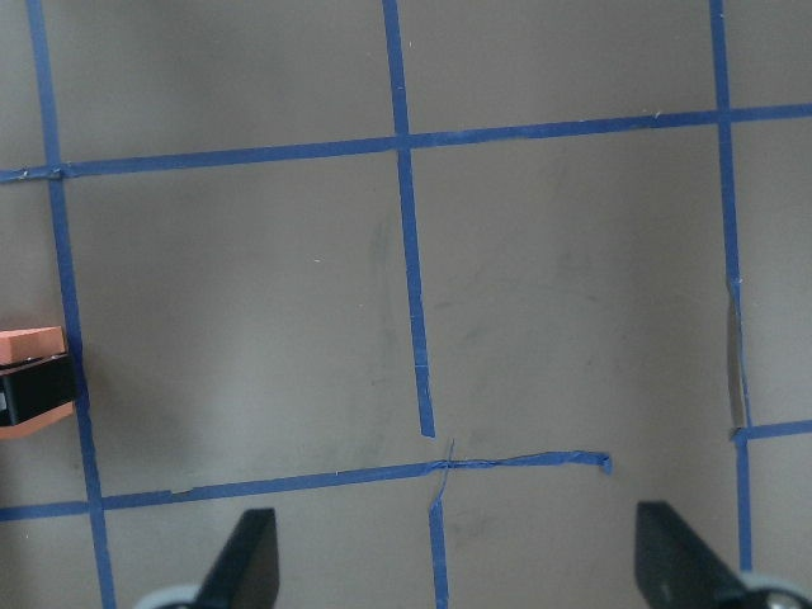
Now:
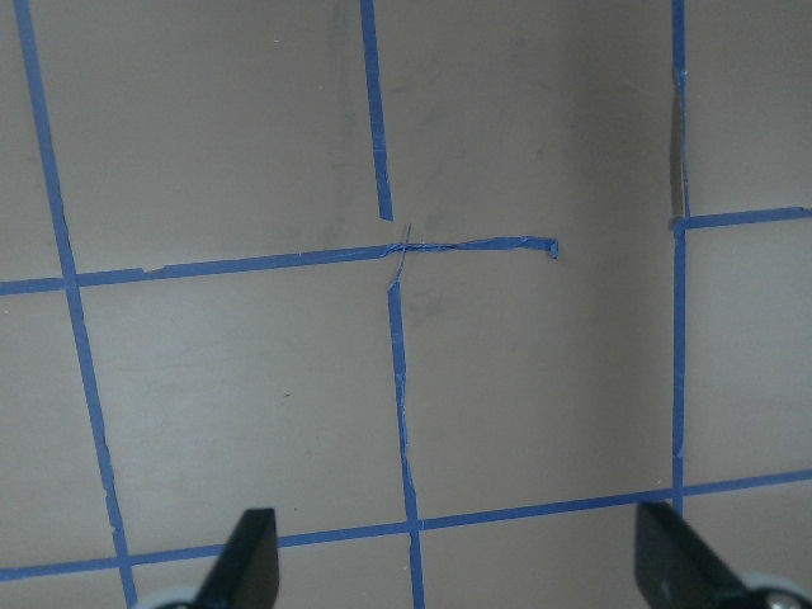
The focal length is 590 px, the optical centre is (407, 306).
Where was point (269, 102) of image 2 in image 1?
[308, 320]
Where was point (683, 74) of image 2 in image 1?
[737, 282]
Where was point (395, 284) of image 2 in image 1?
[437, 503]
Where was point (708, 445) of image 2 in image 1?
out of view
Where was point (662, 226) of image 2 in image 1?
[723, 437]
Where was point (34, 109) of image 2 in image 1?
[68, 332]
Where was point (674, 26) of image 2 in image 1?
[726, 235]
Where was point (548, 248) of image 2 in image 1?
[601, 462]
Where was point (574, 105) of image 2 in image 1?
[624, 317]
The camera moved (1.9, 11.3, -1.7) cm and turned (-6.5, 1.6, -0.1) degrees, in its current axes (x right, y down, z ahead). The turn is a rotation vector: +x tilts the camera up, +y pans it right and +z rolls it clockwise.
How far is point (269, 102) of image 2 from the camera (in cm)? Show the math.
Match in image 1: (308, 320)
Lens distortion: small
Corrected for the turn = (308, 320) rotated by (6.5, -1.6, 0.1) degrees = (291, 253)
Disparity in y = 253 - 102 = 151 px
Pixels from centre = 253 - 306 = -53 px
Depth = (focal length × move down - pixels from centre × move ahead) / disparity = (590 × 11.3 - (-53) × (-1.7)) / 151 = (6667 - 90.1) / 151 = 6576.9 / 151 = 43.6 cm
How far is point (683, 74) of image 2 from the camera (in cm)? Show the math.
Match in image 1: (737, 282)
Lens distortion: small
Corrected for the turn = (737, 282) rotated by (6.5, -1.6, 0.1) degrees = (719, 216)
Disparity in y = 216 - 74 = 142 px
Pixels from centre = 216 - 306 = -90 px
Depth = (focal length × move down - pixels from centre × move ahead) / disparity = (590 × 11.3 - (-90) × (-1.7)) / 142 = (6667 - 153) / 142 = 6514 / 142 = 45.9 cm
